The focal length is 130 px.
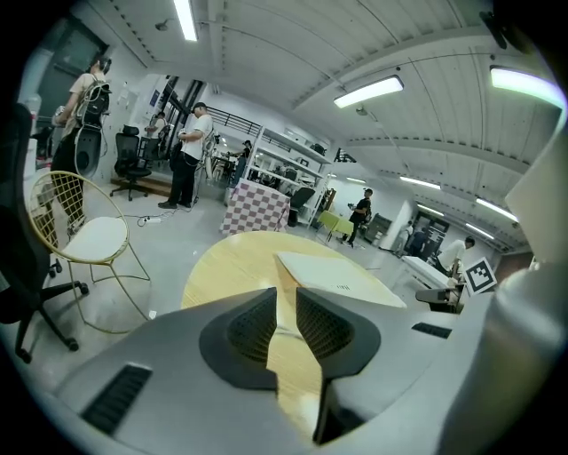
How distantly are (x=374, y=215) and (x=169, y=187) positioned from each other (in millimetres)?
6670

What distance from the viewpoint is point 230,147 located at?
7550 millimetres

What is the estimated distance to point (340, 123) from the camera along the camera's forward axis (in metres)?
2.82

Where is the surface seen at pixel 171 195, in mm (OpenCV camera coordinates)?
(-1790, -443, 1731)

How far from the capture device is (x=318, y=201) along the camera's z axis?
12.106ft

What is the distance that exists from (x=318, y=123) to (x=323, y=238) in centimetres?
315.0

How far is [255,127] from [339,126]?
625.6cm

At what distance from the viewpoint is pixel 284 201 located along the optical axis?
1.54 m

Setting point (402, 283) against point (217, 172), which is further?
point (217, 172)

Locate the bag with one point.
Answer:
(334, 279)

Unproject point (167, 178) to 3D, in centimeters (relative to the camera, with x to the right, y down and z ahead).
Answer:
(-281.5, -109.7, 251.1)

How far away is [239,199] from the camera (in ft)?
4.50

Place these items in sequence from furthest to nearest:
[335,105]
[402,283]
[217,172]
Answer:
[217,172], [335,105], [402,283]

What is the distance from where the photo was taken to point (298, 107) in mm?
2531

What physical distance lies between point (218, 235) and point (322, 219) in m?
2.57

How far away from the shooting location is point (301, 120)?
3112 mm

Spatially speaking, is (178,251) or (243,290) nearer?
(243,290)

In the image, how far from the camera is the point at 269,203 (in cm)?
150.2
